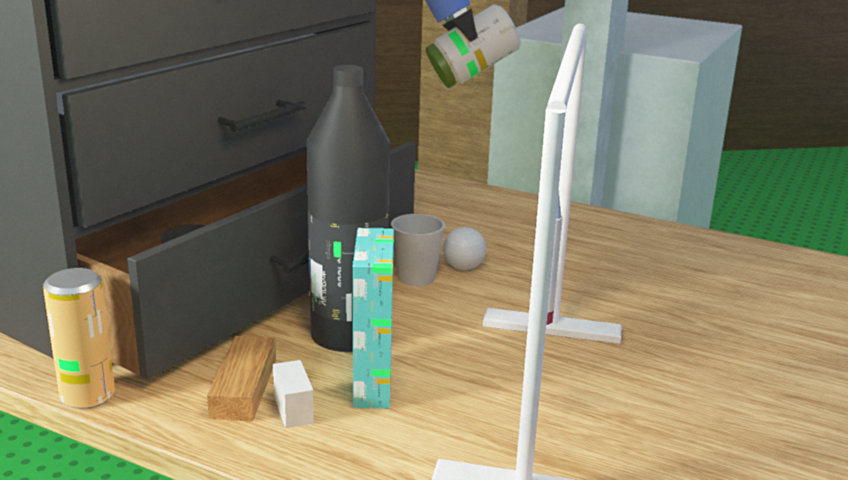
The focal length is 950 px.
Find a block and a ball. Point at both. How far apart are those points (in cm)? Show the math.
Block: at (293, 394), depth ≈ 91.6 cm
Ball: at (464, 248), depth ≈ 123.4 cm
Offset across the image ≈ 22.5 cm
Depth offset = 123.4 - 91.6 = 31.8 cm
Straight-line distance = √(offset across the image² + depth offset²) = √(22.5² + 31.8²) = 39.0 cm
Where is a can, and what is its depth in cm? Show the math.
Location: (79, 337)
Opposite edges: (70, 269), (90, 407)
Size in the image = √((90 - 70)² + (407 - 269)²) = 139 px
True size ≈ 13.9 cm
Depth = focal length × true size / size in the image = 950 × 13.9 / 139 = 95.0 cm
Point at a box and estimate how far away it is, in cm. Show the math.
Location: (372, 318)
Opposite edges: (370, 407), (373, 229)
Size in the image = √((373 - 370)² + (407 - 229)²) = 178 px
True size ≈ 18.0 cm
Depth = focal length × true size / size in the image = 950 × 18.0 / 178 = 96.1 cm
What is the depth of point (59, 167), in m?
0.92
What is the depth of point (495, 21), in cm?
143.8
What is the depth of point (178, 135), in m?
1.02
